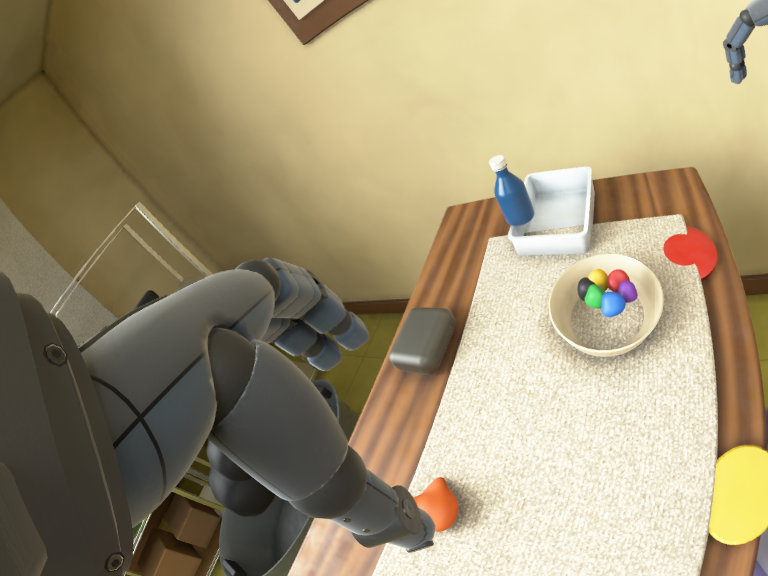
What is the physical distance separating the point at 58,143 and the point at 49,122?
184mm

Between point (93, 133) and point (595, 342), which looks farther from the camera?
point (93, 133)

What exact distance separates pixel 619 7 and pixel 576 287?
663 millimetres

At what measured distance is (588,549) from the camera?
25.2 cm

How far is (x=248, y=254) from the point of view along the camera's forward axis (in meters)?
2.039

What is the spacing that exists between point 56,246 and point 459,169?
229.4 cm

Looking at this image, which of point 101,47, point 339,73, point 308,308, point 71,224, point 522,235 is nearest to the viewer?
point 308,308

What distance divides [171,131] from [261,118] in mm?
633

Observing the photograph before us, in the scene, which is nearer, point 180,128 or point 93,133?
point 180,128

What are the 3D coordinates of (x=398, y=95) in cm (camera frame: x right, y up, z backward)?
(4.2, 55.8, -89.4)

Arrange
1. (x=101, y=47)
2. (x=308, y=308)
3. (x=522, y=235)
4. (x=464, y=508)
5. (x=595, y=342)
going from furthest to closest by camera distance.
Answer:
(x=101, y=47) > (x=522, y=235) > (x=595, y=342) > (x=464, y=508) > (x=308, y=308)

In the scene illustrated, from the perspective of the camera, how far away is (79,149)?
1.513 meters

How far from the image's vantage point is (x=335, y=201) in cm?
136.9

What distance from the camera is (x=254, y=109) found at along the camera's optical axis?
3.626 feet

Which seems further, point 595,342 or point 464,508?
point 595,342

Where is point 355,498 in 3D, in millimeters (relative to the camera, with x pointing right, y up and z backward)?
(-7, -53, -76)

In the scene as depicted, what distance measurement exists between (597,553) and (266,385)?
1.340 feet

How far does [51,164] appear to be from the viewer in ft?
4.478

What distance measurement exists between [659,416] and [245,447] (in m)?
0.445

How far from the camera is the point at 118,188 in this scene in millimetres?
1765

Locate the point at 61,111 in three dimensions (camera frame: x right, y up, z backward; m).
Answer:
(-2.154, 1.179, -1.361)

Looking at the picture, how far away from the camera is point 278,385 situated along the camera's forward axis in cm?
6.9

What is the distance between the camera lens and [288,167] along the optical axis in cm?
130.1
